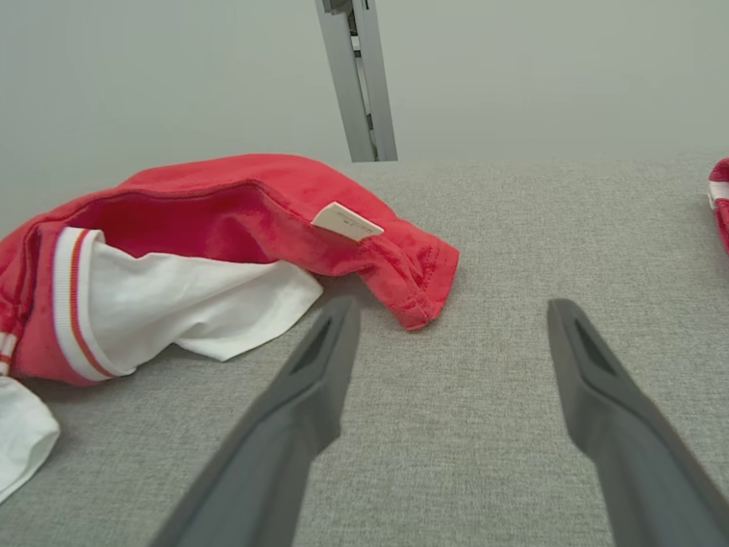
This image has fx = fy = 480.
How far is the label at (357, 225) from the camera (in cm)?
23.2
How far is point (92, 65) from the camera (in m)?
0.723
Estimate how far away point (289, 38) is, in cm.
67.7
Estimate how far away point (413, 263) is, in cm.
25.4
